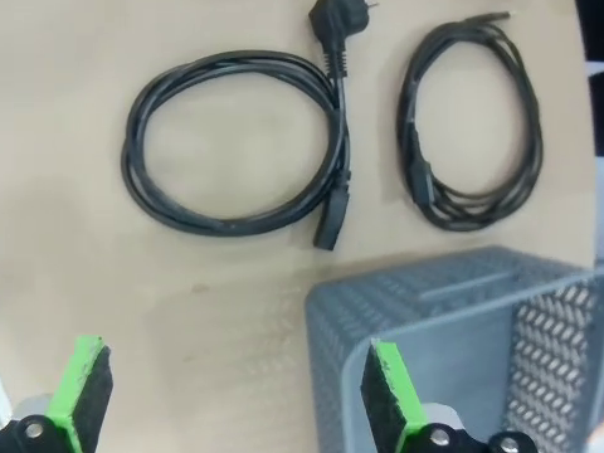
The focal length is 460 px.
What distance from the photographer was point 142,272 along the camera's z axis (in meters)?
0.307

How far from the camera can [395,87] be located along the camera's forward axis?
1.091 feet

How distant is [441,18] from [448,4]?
1.5 cm

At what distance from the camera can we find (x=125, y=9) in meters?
0.270

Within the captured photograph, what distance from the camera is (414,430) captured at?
3.73 inches

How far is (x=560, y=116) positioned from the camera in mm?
335

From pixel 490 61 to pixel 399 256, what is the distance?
0.567 ft

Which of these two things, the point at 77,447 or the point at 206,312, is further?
the point at 206,312

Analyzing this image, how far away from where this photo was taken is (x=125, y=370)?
31.4cm

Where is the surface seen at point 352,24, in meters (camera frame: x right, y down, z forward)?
(0.036, -0.134, 0.285)

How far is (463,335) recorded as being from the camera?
35.8 centimetres

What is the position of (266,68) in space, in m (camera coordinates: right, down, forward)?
(-0.022, -0.103, 0.288)

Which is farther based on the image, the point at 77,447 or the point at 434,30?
the point at 434,30

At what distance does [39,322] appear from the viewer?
291 millimetres

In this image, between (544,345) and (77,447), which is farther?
(544,345)

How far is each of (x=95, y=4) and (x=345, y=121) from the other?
0.618ft

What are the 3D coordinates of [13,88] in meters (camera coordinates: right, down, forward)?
(-0.195, -0.095, 0.260)

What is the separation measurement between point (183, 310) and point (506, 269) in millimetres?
228

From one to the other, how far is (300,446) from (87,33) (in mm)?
363

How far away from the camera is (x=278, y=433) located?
1.184 feet

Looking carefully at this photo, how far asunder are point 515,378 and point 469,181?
0.178m
